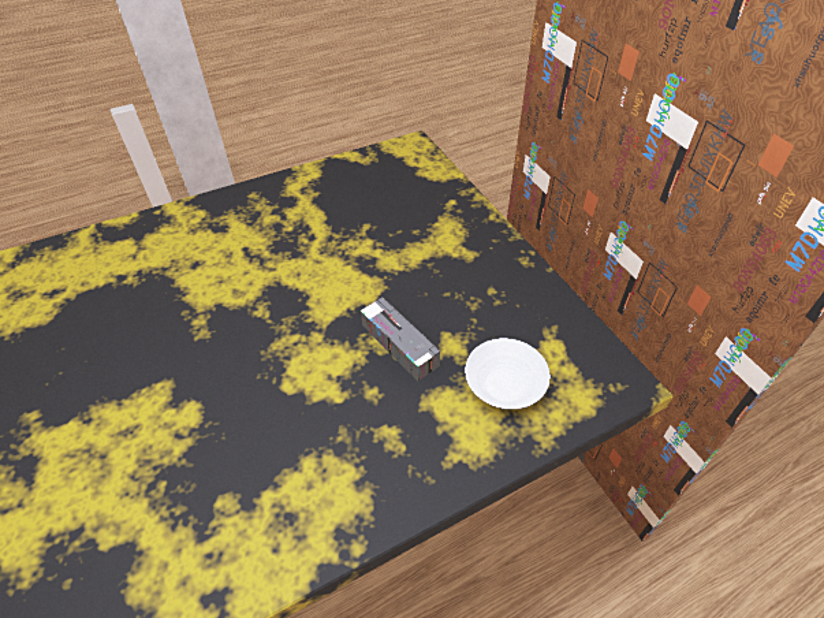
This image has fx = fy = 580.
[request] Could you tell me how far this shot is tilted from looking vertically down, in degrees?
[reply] 40°
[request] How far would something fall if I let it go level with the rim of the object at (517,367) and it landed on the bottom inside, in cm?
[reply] 3cm
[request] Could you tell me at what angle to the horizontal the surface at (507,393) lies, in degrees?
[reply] 1°
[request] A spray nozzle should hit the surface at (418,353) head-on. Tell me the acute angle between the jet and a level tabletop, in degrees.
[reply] 89°
